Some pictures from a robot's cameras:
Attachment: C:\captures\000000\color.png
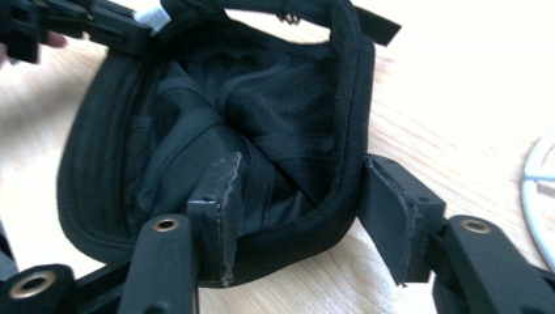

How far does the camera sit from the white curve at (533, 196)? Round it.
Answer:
13 cm
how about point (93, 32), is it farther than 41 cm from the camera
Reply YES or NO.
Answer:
NO
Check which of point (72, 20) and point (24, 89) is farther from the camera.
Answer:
Point (24, 89)
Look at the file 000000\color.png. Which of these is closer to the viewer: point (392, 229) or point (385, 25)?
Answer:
Point (392, 229)
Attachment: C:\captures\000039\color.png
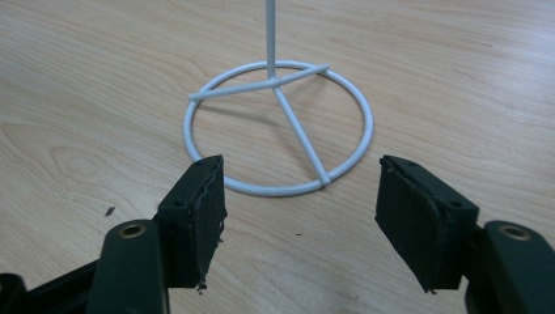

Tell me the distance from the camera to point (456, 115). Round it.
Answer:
21 cm
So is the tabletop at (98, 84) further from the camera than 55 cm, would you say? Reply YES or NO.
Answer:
NO
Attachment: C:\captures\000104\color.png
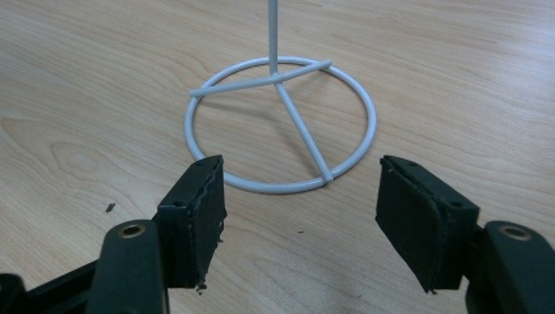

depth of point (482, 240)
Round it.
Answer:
7 cm
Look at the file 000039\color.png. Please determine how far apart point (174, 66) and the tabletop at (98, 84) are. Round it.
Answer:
7 cm
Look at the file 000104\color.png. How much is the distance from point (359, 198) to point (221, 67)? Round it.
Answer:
16 cm
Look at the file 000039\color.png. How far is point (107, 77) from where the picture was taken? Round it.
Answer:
25 cm
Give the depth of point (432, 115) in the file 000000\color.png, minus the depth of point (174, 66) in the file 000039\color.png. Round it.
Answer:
-9 cm
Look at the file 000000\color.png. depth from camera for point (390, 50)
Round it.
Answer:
21 cm
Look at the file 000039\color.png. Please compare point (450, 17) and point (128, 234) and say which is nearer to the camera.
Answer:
Point (128, 234)
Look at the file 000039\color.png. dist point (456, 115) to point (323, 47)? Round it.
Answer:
13 cm
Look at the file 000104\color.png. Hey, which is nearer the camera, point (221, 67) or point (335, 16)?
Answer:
Point (221, 67)
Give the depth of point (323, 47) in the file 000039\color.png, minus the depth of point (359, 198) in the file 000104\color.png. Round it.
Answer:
11 cm
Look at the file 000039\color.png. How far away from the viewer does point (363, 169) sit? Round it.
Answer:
18 cm
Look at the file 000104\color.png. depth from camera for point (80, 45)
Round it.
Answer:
28 cm
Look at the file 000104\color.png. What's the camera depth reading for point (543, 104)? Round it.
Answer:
21 cm
